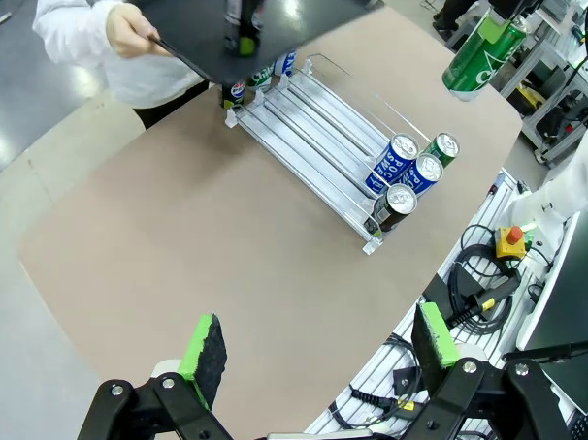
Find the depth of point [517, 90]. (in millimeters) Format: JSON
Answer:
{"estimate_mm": 1962}
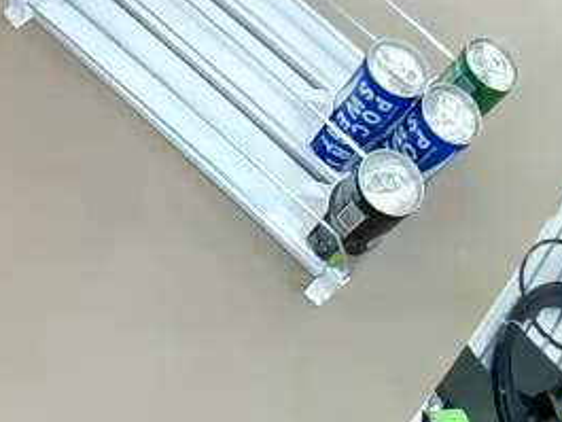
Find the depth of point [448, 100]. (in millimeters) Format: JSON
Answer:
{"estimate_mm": 579}
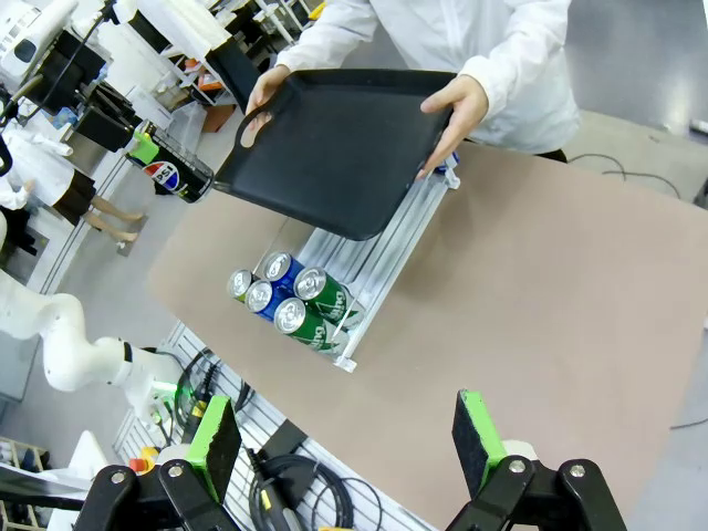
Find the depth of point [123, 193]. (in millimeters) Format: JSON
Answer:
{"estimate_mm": 3655}
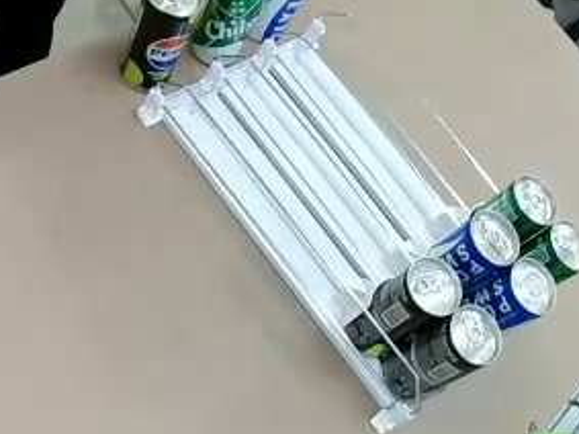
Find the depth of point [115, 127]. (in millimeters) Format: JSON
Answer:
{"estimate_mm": 678}
